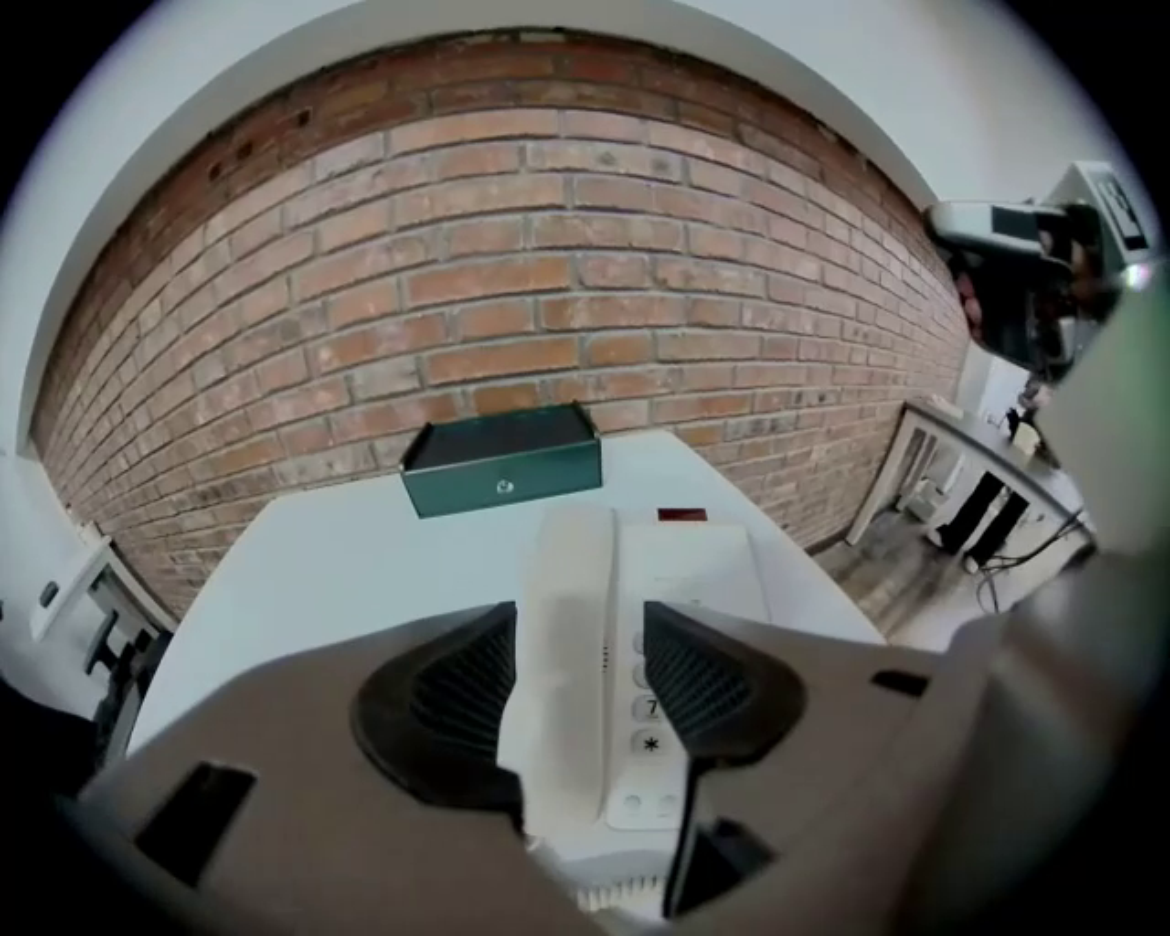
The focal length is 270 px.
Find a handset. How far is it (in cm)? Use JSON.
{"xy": [565, 640], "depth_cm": 15.2}
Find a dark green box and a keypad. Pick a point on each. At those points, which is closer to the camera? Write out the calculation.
Dark green box: pixel (503, 461), depth: about 32.3 cm
Keypad: pixel (649, 713), depth: about 12.3 cm
Comparison: 12.3 < 32.3
Answer: keypad
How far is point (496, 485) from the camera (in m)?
0.336
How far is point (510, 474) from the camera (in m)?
0.334
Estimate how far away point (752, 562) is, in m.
0.175
